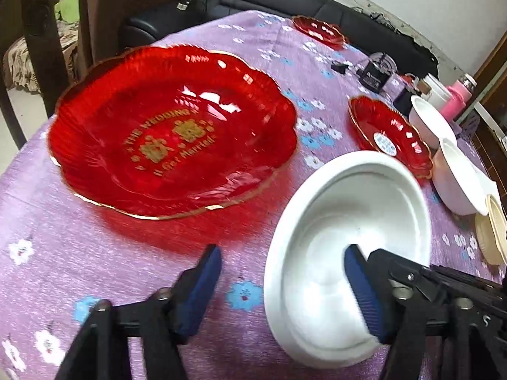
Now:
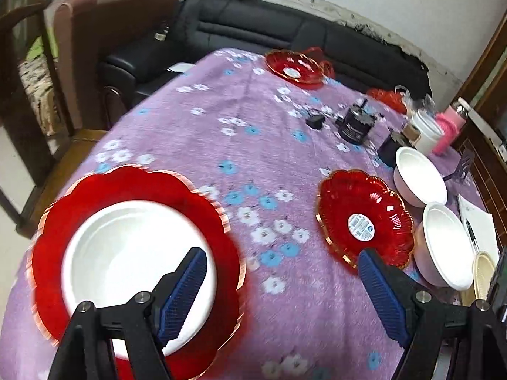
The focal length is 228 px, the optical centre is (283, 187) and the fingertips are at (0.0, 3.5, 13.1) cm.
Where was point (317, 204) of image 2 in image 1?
[348, 114]
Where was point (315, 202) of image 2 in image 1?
[345, 114]
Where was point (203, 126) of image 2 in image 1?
[245, 49]
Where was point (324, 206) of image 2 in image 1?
[354, 114]
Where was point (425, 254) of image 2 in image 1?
[445, 172]
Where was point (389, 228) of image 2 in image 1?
[410, 151]
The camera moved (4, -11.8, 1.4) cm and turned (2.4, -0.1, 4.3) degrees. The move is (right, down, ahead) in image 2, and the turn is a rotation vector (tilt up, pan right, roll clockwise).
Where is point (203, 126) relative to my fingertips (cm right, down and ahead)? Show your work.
Match in image 1: (245, 49)
Lens distortion: too large to triangulate
Depth by eye ≈ 32.1 cm
Right of the camera ≈ -11.9 cm
Down from the camera ≈ -9.2 cm
Offset = (right, down, depth) − fingertips = (-11.9, -9.2, 32.1) − (0.0, 3.5, 13.1) = (-11.9, -12.7, 19.0) cm
If I closed now, would that point be between the fingertips? no
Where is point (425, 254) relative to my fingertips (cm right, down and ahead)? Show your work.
Match in image 1: (445, 172)
Lens distortion: too large to triangulate
Depth by eye ≈ 25.2 cm
Right of the camera ≈ 19.1 cm
Down from the camera ≈ 8.9 cm
Offset = (right, down, depth) − fingertips = (19.1, 8.9, 25.2) − (0.0, 3.5, 13.1) = (19.1, 5.4, 12.1) cm
If I closed now, would that point be between the fingertips? no
